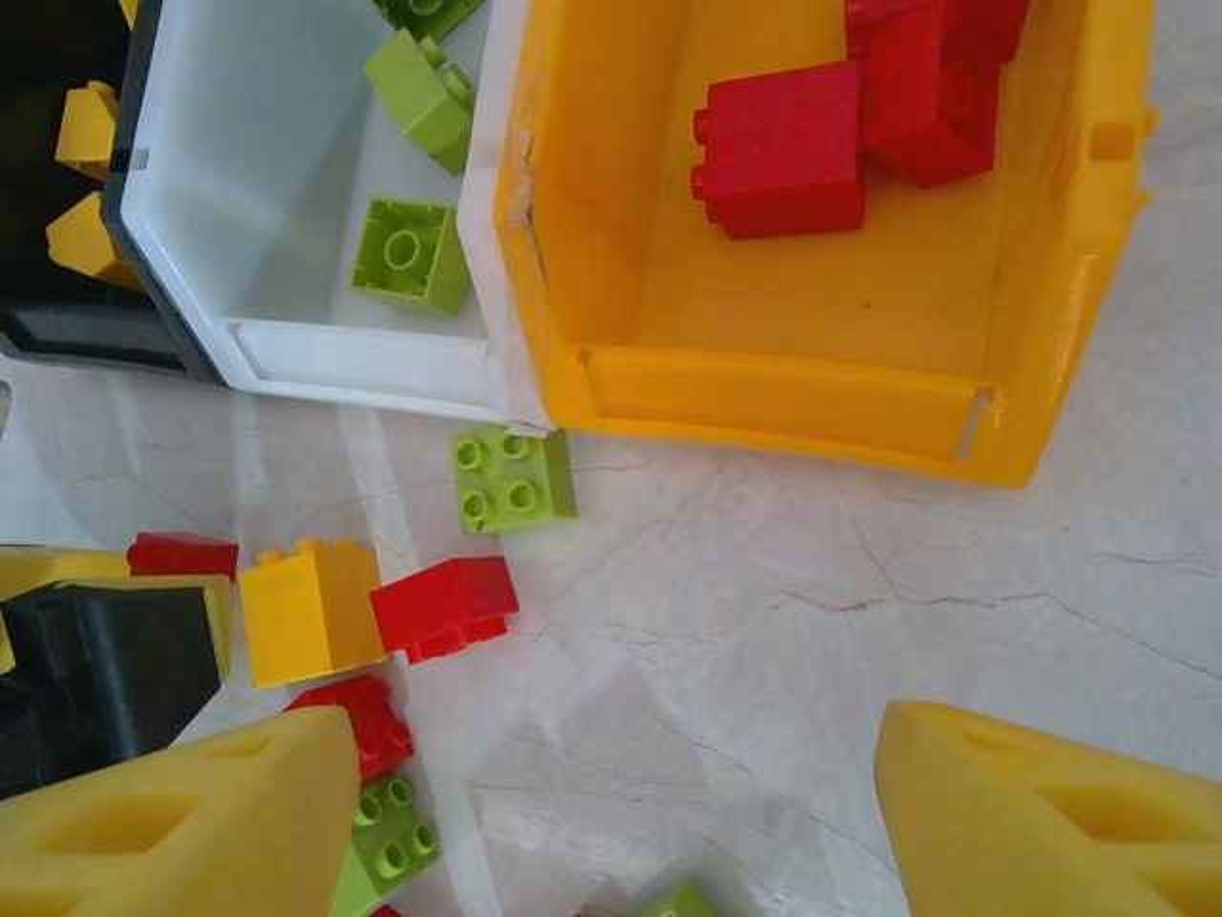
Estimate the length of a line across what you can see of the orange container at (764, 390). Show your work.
Actual span ~ 12.0 cm
Edge pixels: (503, 243), (1125, 243)
Span in the image = 1125 - 503 = 622 px
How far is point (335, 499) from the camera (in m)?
0.272
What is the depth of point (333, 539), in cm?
27.1
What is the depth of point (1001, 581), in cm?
19.6
